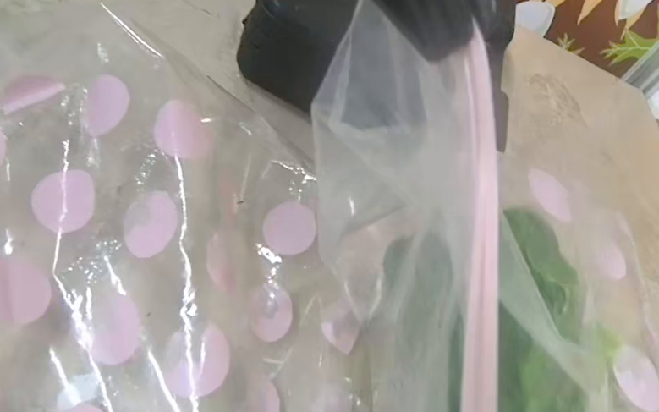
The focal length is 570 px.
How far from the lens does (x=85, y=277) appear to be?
29.8cm

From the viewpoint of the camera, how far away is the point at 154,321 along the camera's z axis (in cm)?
29.8

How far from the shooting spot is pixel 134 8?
40.0cm

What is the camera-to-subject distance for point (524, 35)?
63.9 cm

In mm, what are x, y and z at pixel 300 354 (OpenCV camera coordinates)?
(-11, 71, 314)

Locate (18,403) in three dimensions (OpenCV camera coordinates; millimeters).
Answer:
(-114, 70, 262)

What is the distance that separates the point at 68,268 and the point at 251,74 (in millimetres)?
161

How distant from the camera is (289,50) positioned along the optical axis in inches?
14.80

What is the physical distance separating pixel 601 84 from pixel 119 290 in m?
0.595

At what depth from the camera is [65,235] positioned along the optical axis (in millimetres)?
305

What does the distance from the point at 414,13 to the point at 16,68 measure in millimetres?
299

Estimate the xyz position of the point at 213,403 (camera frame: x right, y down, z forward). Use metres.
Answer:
(-0.048, 0.083, 0.287)

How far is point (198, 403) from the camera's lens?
0.285 meters

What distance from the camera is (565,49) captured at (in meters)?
0.669

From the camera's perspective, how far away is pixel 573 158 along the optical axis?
1.760 feet
